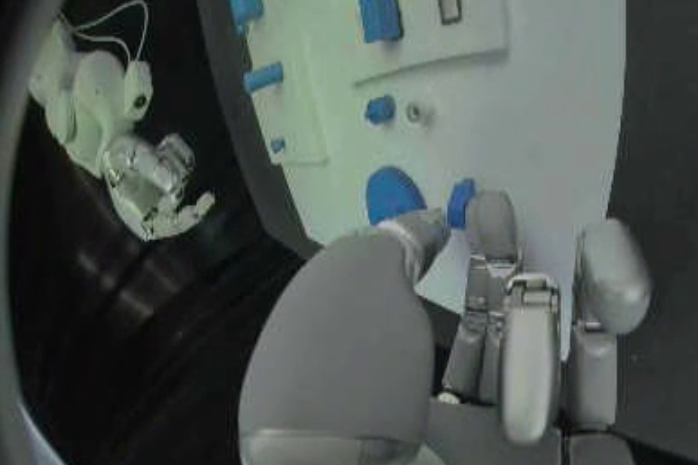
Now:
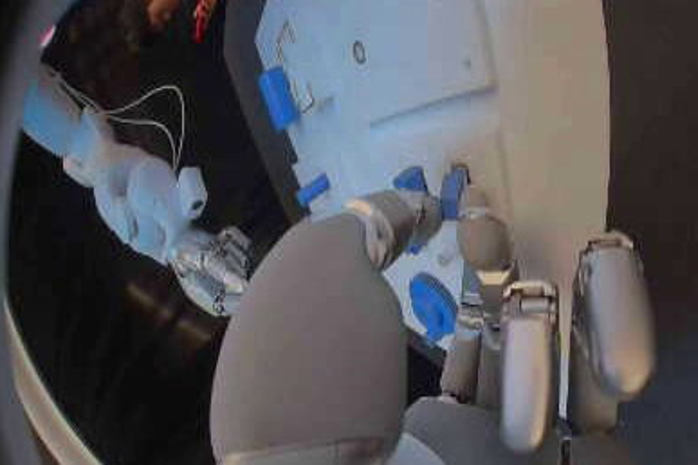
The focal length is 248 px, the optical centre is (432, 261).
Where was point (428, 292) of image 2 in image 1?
[387, 185]
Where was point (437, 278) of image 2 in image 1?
[399, 169]
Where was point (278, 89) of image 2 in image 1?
out of view
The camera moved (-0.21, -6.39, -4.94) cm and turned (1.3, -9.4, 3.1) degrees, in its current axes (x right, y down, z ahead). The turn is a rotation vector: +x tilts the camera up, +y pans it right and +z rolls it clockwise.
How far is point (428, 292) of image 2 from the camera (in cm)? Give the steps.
Match in image 1: (387, 185)
Lens distortion: too large to triangulate
Estimated depth ~ 23.4 cm
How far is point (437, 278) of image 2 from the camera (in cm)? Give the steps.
Match in image 1: (399, 169)
Lens distortion: too large to triangulate
Estimated depth ~ 23.4 cm
